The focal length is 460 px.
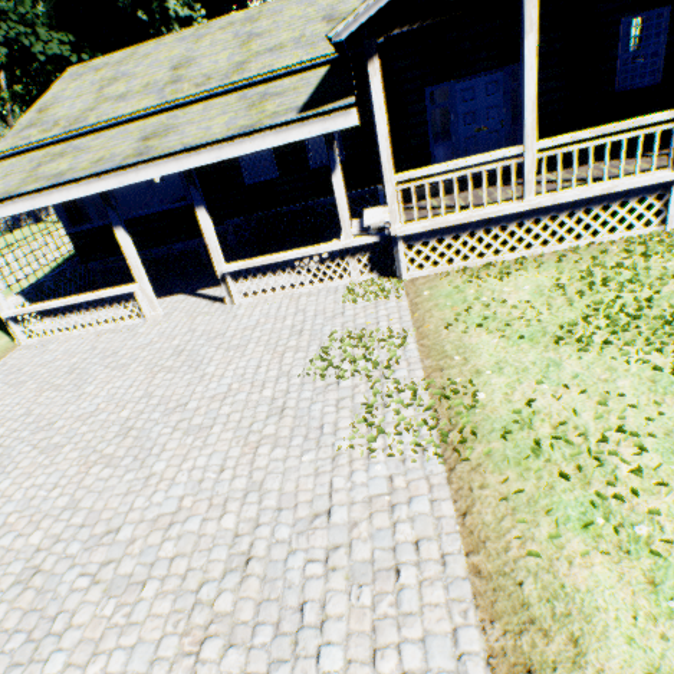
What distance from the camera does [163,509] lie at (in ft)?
17.1

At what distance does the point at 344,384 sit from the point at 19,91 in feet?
126

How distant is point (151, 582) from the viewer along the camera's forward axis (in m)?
4.31

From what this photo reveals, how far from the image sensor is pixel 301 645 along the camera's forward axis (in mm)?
3542

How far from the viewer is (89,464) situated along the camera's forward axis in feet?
20.6

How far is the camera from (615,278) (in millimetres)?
8137

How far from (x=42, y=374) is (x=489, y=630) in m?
9.88

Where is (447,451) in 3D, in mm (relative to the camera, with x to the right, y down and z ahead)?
(1228, 1309, 5211)

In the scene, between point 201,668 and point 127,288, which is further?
point 127,288

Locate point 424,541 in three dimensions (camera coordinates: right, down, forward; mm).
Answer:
(803, 1907, 4228)

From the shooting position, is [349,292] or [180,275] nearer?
[349,292]

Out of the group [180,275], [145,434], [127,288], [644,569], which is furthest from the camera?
[180,275]

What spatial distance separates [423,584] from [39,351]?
1090 centimetres

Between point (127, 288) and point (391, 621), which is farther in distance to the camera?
point (127, 288)

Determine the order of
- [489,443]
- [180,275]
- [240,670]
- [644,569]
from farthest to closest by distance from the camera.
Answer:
[180,275], [489,443], [644,569], [240,670]

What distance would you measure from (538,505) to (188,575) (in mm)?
3439

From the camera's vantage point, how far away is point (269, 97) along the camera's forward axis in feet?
34.5

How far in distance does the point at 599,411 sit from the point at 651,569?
6.56 ft

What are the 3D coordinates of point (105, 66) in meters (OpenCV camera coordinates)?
(-8.10, -9.35, 16.10)

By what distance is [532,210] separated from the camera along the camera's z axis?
369 inches

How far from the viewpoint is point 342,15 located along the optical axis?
1323 cm

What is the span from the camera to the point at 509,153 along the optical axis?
29.1 ft

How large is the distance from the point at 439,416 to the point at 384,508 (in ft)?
5.19
